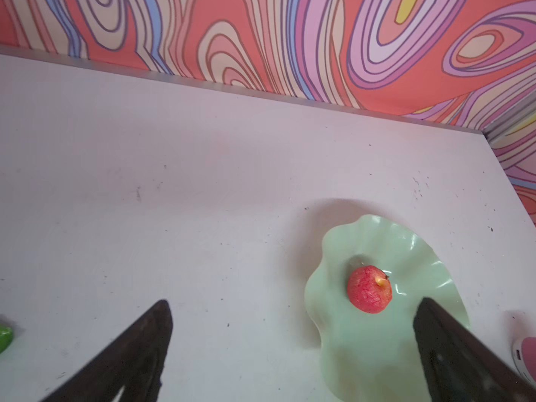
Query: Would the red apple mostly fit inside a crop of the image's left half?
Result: No
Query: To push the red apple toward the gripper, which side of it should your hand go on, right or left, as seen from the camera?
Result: Right
